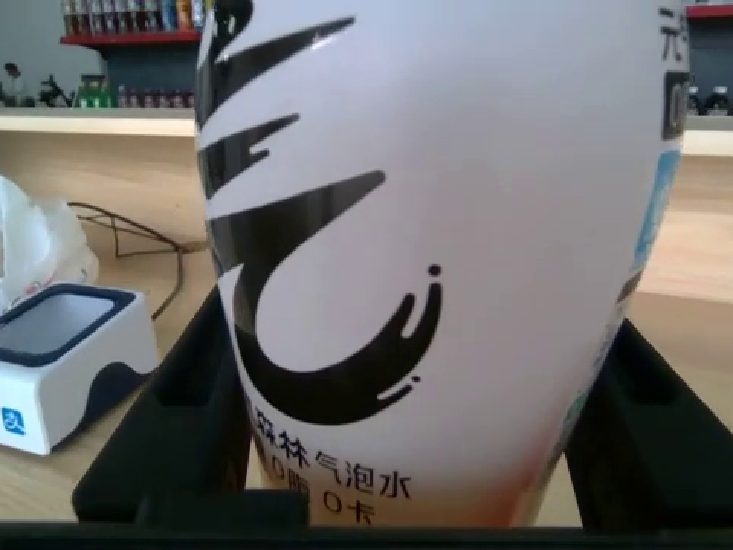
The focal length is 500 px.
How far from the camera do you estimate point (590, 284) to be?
0.064 m

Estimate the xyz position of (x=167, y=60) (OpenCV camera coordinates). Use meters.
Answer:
(-0.772, -0.831, 1.926)

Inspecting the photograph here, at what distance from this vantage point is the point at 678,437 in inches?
2.90

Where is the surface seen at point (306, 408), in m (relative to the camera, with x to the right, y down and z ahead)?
(-0.009, 0.020, 0.073)

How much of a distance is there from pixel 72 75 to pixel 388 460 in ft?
10.040

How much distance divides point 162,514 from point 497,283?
0.161ft

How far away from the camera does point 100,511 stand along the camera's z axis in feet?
0.208

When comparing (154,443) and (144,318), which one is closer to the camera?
(154,443)

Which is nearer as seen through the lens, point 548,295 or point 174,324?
point 548,295

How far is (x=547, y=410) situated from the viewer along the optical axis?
0.239 ft

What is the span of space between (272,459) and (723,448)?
0.226ft

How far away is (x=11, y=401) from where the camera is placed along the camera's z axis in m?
0.289

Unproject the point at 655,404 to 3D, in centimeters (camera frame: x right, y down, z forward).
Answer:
(4.8, 2.1, 8.2)

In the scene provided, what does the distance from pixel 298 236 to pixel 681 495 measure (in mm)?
60

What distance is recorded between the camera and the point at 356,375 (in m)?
0.068

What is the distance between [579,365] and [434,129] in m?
0.040

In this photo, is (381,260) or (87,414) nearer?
(381,260)

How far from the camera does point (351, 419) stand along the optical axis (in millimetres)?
71

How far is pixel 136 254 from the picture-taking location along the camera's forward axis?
636 mm

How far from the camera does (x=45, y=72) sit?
102.09 inches

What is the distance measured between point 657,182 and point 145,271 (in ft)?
1.972

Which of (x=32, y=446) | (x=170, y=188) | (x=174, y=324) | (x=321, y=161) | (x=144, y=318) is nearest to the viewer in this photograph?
(x=321, y=161)

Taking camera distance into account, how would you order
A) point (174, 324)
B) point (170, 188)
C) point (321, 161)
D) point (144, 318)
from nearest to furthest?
point (321, 161) < point (144, 318) < point (174, 324) < point (170, 188)
